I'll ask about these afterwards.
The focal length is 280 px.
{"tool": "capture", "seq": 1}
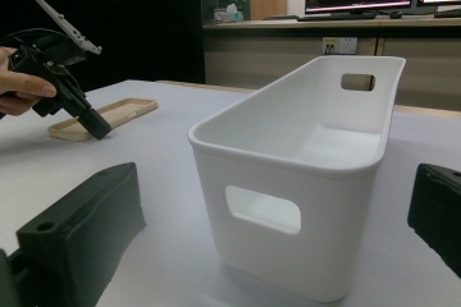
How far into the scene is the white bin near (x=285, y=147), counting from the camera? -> 285 mm
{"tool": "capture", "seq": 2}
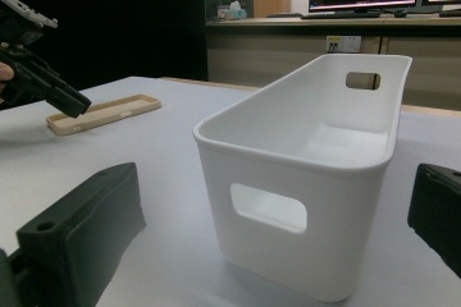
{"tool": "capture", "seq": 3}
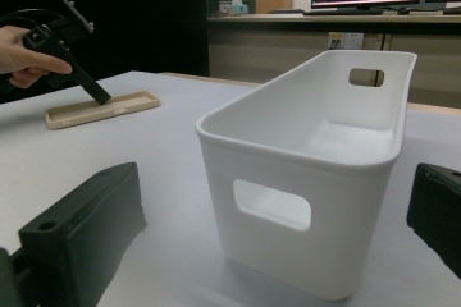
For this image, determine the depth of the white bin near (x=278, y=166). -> 121 mm
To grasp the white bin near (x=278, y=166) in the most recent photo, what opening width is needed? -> 95 mm
